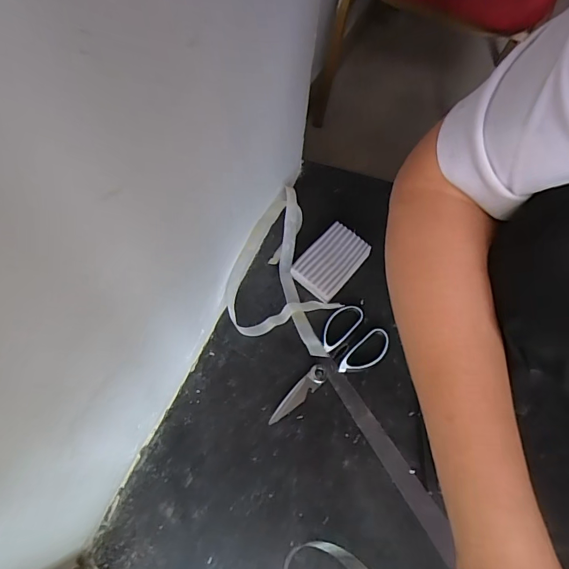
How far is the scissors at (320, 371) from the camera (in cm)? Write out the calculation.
Edges: (345, 305), (275, 423)
Actual span across the view ≈ 18.4 cm
Span in the image = √((345 - 275)² + (423 - 305)²) = 137 px
Focal length ≈ 410 px
Depth = focal length × actual span / span in the image = 410 × 18.4 / 137 = 55.1 cm
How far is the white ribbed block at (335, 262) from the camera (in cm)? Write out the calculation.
Edges: (354, 233), (305, 289)
Actual span across the view ≈ 11.0 cm
Span in the image = √((354 - 305)² + (289 - 233)²) = 74 px
Depth = focal length × actual span / span in the image = 410 × 11.0 / 74 = 60.9 cm
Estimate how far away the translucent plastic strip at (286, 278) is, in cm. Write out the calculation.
Edges: (285, 186), (326, 357)
Actual span across the view ≈ 24.7 cm
Span in the image = √((326 - 285)² + (357 - 186)²) = 176 px
Depth = focal length × actual span / span in the image = 410 × 24.7 / 176 = 57.5 cm
